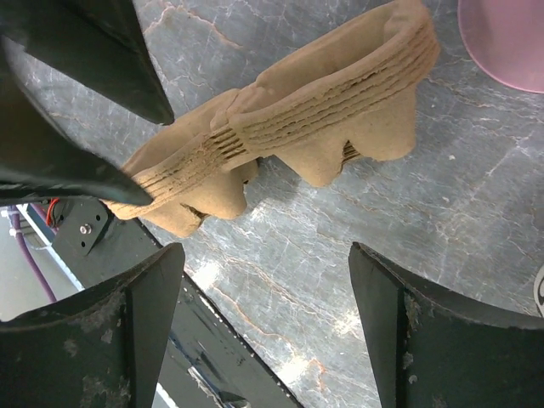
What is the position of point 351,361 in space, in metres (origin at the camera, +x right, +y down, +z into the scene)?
(0.062, 0.120, 0.253)

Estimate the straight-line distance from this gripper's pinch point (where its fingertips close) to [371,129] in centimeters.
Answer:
7.2

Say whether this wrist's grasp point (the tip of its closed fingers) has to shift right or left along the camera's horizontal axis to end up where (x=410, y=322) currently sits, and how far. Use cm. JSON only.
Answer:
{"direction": "right", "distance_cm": 3.9}

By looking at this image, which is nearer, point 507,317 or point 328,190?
point 507,317

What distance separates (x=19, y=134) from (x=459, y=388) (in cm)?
11.1

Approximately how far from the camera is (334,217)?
24.2cm

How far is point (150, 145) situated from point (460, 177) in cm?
20.7

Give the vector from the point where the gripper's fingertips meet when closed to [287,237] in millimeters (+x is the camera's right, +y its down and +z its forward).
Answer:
(15, 5, 110)

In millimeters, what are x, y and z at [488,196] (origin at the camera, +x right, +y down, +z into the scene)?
(133, -5, 200)

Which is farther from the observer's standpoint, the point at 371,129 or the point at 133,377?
the point at 371,129

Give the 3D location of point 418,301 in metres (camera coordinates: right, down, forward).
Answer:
(0.037, 0.024, 0.083)

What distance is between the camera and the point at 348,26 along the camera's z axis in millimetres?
179

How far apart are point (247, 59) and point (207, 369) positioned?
0.275 meters

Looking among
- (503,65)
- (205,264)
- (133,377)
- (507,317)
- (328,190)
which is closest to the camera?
(507,317)

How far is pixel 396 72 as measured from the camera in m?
0.129

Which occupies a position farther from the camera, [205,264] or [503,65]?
[205,264]

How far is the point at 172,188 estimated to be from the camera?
179 millimetres

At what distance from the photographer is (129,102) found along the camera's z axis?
0.518 feet

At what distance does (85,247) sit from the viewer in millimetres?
346

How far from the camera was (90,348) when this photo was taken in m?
0.072

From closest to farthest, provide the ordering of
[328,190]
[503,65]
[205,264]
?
[503,65] < [328,190] < [205,264]

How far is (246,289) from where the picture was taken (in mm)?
282

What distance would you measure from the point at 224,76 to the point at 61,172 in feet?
0.627

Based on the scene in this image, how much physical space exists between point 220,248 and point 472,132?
204 mm

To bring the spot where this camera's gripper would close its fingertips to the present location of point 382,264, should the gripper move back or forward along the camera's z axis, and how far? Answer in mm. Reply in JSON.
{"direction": "back", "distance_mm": 35}

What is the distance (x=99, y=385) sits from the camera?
0.248 feet

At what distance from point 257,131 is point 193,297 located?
20.4 cm
